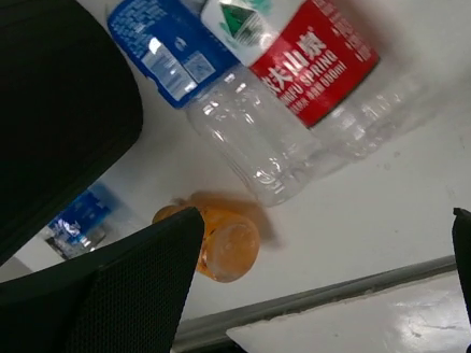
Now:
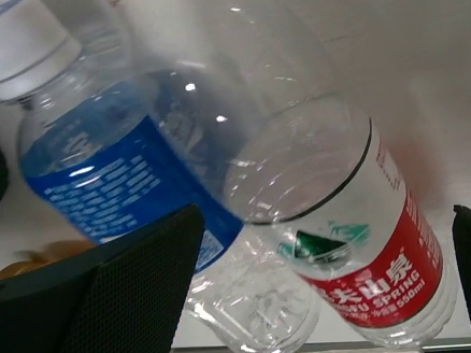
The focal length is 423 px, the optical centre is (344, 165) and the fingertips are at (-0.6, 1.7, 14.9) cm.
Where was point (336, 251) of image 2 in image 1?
[250, 20]
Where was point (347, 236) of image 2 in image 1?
[253, 5]
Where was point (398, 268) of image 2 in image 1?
[310, 43]
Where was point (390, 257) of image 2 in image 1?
[299, 31]
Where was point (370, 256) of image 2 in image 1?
[278, 26]
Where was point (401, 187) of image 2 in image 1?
out of view
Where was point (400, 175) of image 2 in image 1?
out of view
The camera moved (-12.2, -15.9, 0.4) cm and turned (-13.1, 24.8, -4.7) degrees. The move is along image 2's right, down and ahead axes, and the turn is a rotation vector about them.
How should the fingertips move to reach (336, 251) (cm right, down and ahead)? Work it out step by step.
Match in image 1: (250, 20)
Lens distortion: small
Without the rotation = (250, 20) rotated by (13.1, -24.8, 4.7) degrees = (12, -174)
Disparity in y = -174 − 251 = -425 px
Pixels from centre = -174 − 165 = -339 px
Depth = (focal length × move down − pixels from centre × move ahead) ÷ disparity = (423 × (-15.9) − (-339) × 0.4) ÷ (-425) = (-6725.7 − (-135.6)) ÷ (-425) = -6590.1 ÷ (-425) = 15.5 cm
Right of the camera = (x − centre x) × depth ÷ focal length = (336 − 344) × 15.5 ÷ 423 = -0.3 cm
Down from the camera = (y − centre y) × depth ÷ focal length = (251 − 165) × 15.5 ÷ 423 = 3.2 cm
From the fingertips = (right, down, depth) − fingertips = (-0.3, 3.2, 15.5) − (-0.6, 1.7, 14.9) = (0.3, 1.5, 0.6) cm
Would the fingertips close on that exact spot? maybe
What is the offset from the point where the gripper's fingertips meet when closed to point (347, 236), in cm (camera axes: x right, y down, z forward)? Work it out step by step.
Match in image 1: (253, 5)
Lens distortion: small
Without the rotation = (253, 5) rotated by (13.1, -24.8, 4.7) degrees = (17, -196)
Disparity in y = -196 − 236 = -432 px
Pixels from centre = -196 − 165 = -361 px
Depth = (focal length × move down − pixels from centre × move ahead) ÷ disparity = (423 × (-15.9) − (-361) × 0.4) ÷ (-432) = (-6725.7 − (-144.4)) ÷ (-432) = -6581.3 ÷ (-432) = 15.2 cm
Right of the camera = (x − centre x) × depth ÷ focal length = (347 − 344) × 15.2 ÷ 423 = 0.1 cm
Down from the camera = (y − centre y) × depth ÷ focal length = (236 − 165) × 15.2 ÷ 423 = 2.6 cm
From the fingertips = (right, down, depth) − fingertips = (0.1, 2.6, 15.2) − (-0.6, 1.7, 14.9) = (0.7, 0.9, 0.3) cm
Would the fingertips close on that exact spot? yes
